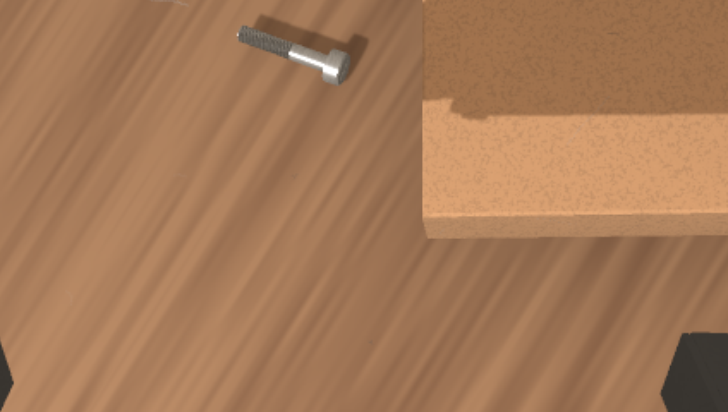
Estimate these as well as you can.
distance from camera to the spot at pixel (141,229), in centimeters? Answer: ~24.1 centimeters
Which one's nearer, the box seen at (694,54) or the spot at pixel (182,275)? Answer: the box seen at (694,54)
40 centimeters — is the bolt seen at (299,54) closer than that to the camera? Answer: yes
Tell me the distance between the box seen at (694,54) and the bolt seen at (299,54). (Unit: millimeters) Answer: ~106 millimeters
